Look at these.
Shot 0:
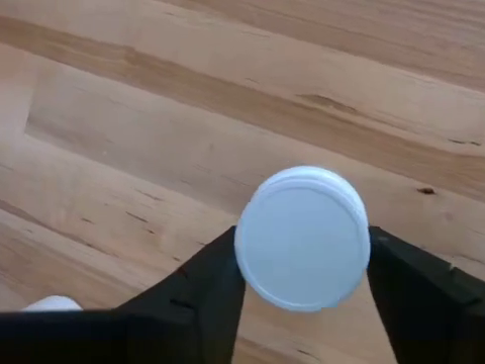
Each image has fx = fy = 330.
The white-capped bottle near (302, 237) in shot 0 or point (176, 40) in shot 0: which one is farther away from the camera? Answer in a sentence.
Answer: Measured from the camera, the farther of the white-capped bottle near (302, 237) in shot 0 and point (176, 40) in shot 0 is point (176, 40) in shot 0.
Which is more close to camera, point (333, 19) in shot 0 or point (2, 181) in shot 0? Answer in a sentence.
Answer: In the depth comparison of point (333, 19) in shot 0 and point (2, 181) in shot 0, the closer one is point (333, 19) in shot 0.
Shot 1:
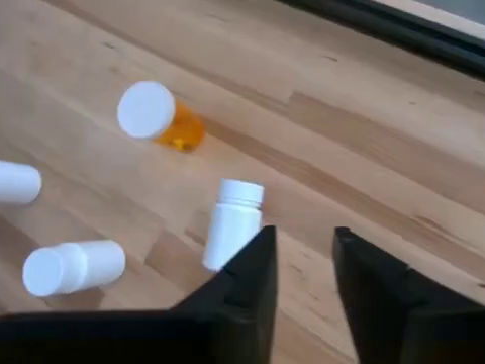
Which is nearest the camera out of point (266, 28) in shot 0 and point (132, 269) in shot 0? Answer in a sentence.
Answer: Of point (266, 28) in shot 0 and point (132, 269) in shot 0, the one in front from the camera's view is point (266, 28) in shot 0.
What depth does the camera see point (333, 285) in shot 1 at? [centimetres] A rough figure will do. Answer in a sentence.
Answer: The image puts point (333, 285) in shot 1 at a depth of 26 centimetres.
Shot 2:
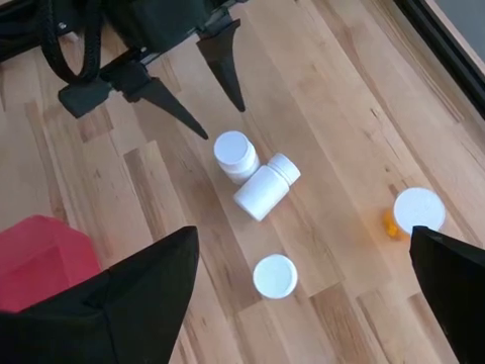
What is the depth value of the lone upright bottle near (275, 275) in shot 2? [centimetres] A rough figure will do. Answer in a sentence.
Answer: The lone upright bottle near (275, 275) in shot 2 appears at a camera distance of 28 centimetres.
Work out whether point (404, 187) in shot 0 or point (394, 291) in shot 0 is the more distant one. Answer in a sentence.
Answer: From the camera's viewpoint, the farther of point (404, 187) in shot 0 and point (394, 291) in shot 0 is point (404, 187) in shot 0.
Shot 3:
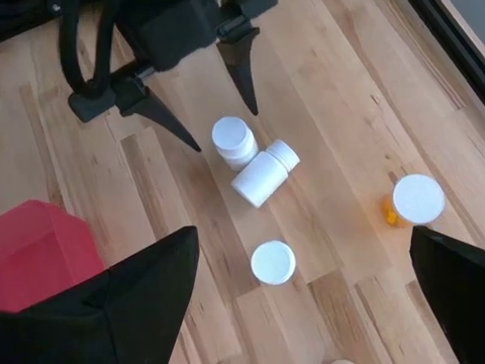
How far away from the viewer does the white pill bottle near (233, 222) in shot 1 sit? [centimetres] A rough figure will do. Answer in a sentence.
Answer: The estimated depth of the white pill bottle near (233, 222) in shot 1 from the camera is 26 centimetres.
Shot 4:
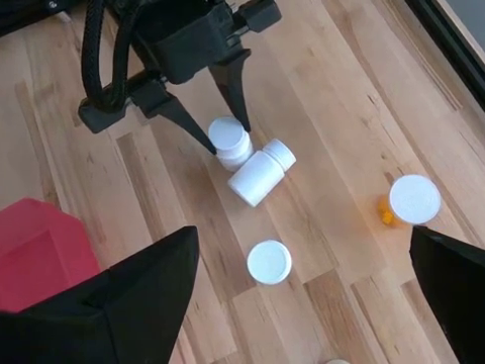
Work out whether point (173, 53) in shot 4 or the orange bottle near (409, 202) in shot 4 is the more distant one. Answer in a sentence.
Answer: Out of point (173, 53) in shot 4 and the orange bottle near (409, 202) in shot 4, the one further from the camera is the orange bottle near (409, 202) in shot 4.
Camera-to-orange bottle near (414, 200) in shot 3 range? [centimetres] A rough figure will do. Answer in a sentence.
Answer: The distance from the camera to the orange bottle near (414, 200) in shot 3 is 28 centimetres.
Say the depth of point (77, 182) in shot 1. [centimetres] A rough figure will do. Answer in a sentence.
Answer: Seen from the camera, point (77, 182) in shot 1 lies at a depth of 35 centimetres.
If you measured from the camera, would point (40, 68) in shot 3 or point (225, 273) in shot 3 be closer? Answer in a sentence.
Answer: In the comparison between point (40, 68) in shot 3 and point (225, 273) in shot 3, the closer to the camera is point (225, 273) in shot 3.
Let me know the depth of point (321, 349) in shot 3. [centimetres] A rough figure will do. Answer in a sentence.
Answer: Looking through the camera, point (321, 349) in shot 3 is about 32 centimetres away.
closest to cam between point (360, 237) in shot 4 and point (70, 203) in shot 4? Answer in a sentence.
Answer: In the comparison between point (360, 237) in shot 4 and point (70, 203) in shot 4, the closer to the camera is point (360, 237) in shot 4.
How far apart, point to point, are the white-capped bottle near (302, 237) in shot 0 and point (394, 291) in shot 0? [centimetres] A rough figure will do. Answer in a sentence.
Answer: A straight line from the white-capped bottle near (302, 237) in shot 0 to point (394, 291) in shot 0 would be 3 centimetres long.
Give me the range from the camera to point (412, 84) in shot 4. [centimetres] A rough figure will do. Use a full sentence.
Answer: The distance from the camera to point (412, 84) in shot 4 comes out to 37 centimetres.
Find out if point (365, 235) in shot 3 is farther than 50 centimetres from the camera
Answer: Nope
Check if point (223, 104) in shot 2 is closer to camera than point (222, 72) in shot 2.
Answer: Nope
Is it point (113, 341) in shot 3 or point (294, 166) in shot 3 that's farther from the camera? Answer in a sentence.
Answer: Depth comparison of point (113, 341) in shot 3 and point (294, 166) in shot 3: the farther is point (294, 166) in shot 3.
